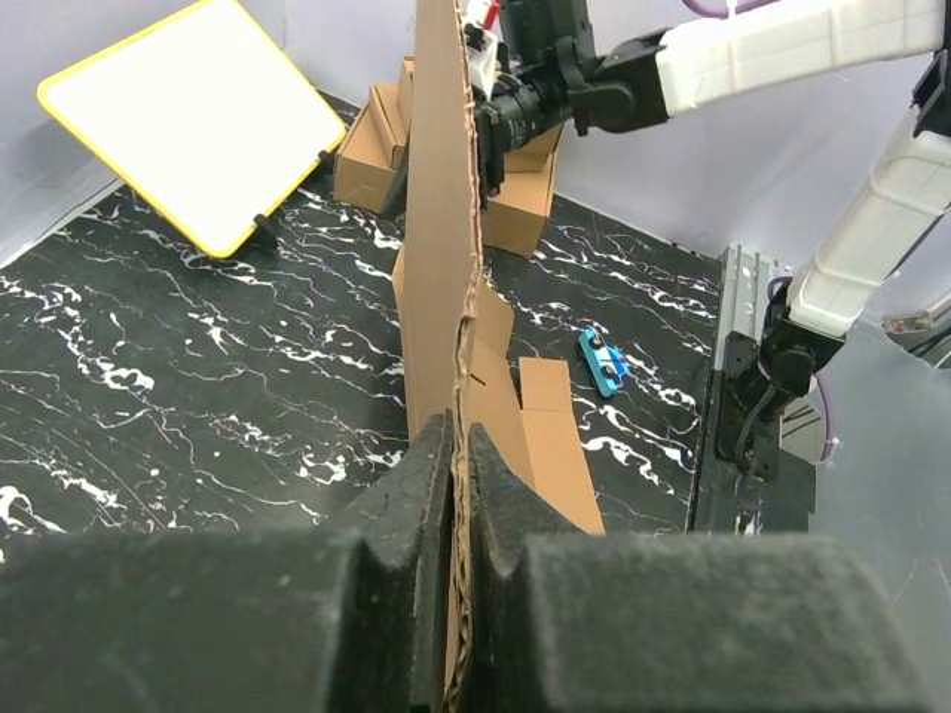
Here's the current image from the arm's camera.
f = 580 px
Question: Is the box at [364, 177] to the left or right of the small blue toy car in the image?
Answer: Left

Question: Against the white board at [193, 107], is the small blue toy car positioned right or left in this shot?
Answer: Right

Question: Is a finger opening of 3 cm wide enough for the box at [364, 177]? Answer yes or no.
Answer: No

